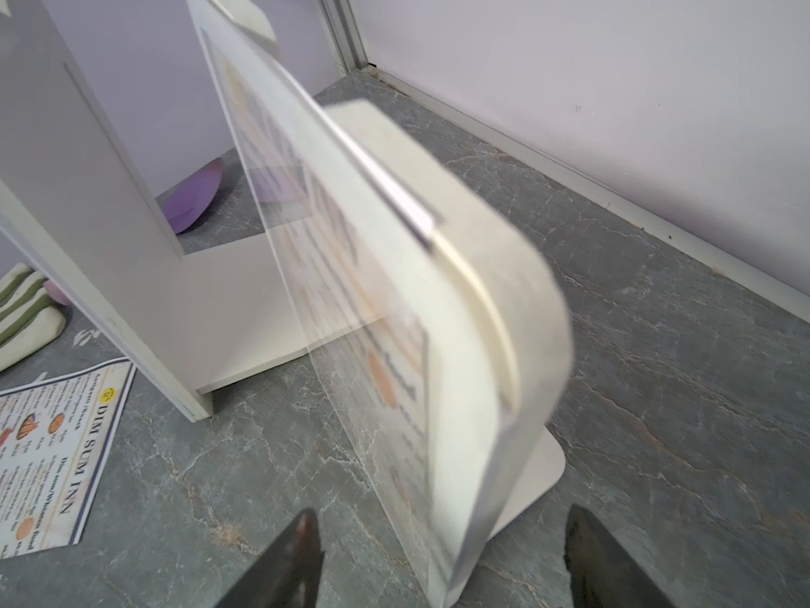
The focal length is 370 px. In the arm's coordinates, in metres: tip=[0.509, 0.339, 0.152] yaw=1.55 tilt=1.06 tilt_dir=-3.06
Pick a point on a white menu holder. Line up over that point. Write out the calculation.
White menu holder: pixel (388, 277)
Going straight down, the gripper lands at: (487, 563)
Error right in the image ≈ 0.001 m
Error up in the image ≈ 0.030 m
Image right, in the arm's axes = (cos(yaw), sin(yaw)) = (cos(1.55), sin(1.55)) = (0.021, 1.000)
Image up, in the arm's axes = (-sin(yaw), cos(yaw)) = (-1.000, 0.021)
Move = error right * image right + error up * image up = 0.001 * (0.021, 1.000) + 0.030 * (-1.000, 0.021) = (-0.030, 0.002) m
New position = tip + move = (0.509, 0.339) + (-0.030, 0.002) = (0.479, 0.341) m
Length of the move = sqrt((-0.030)^2 + 0.002^2) = 0.030 m
Already lined up (within 0.02 m)? 0.030 >= 0.02, so no
